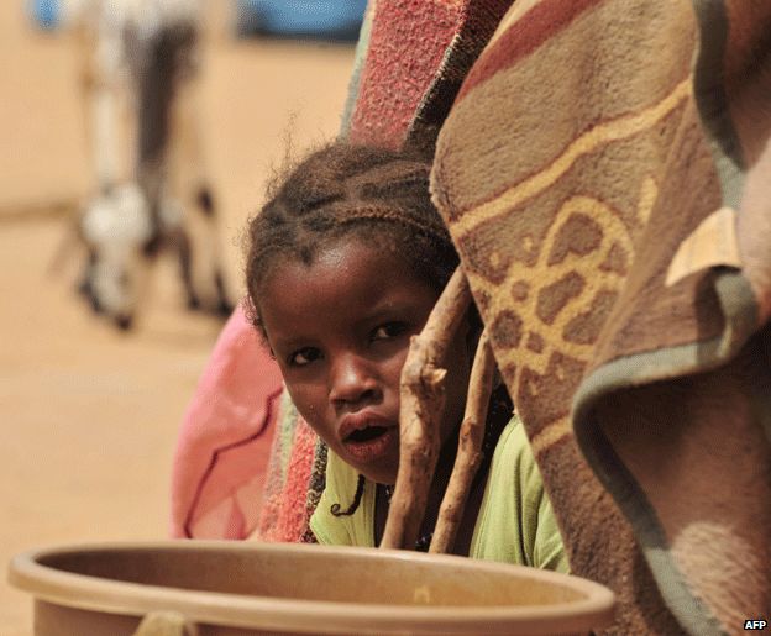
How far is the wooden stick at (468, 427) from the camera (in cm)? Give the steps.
Opposite edges: (488, 336), (437, 554)
True span ≈ 25.9 cm
Span in pixels = sqrt((488 - 437)^2 + (554 - 336)^2) = 224 px
Focal length ≈ 3030 px
Distance from the camera = focal length * true span / span in pixels = 3030 * 25.9 / 224 = 350.3 cm
